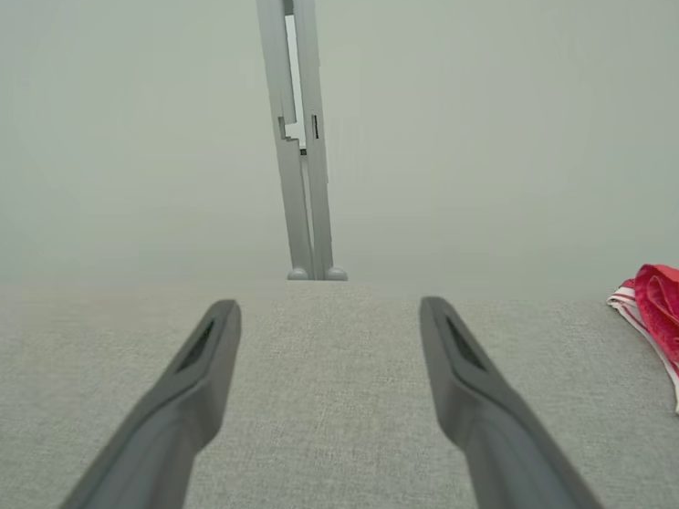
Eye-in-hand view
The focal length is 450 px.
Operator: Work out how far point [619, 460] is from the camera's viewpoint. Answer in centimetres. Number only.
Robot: 25.0
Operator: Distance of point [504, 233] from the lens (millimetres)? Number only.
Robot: 744
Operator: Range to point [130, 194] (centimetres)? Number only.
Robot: 82.3
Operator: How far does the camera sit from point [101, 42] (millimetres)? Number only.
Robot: 718
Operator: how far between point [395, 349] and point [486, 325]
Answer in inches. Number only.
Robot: 3.4
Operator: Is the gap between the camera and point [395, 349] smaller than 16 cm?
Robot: nope
